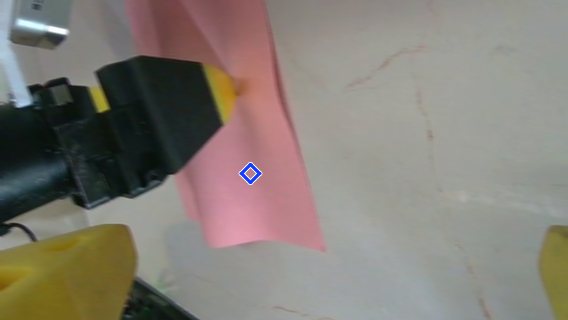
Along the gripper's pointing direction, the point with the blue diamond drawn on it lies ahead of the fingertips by 14.7 cm.
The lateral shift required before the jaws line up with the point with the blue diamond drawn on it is 5.5 cm left.
